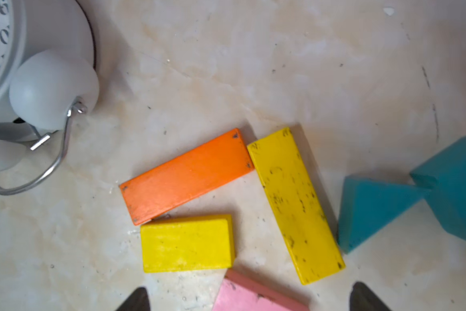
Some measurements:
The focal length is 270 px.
If a horizontal line sweeps up the photo from its bottom edge, which would it touch first, the short yellow bar at 188,242 or the orange bar at 188,177?
the short yellow bar
Suppose the short yellow bar at 188,242 and the long yellow bar at 296,205 switched positions. On which side of the short yellow bar at 188,242 would the long yellow bar at 296,205 then be, right or left?
left
Which side of the short yellow bar at 188,242, left or right from the camera's view, is farther from the long yellow bar at 296,205 for a hand to reach in?
left
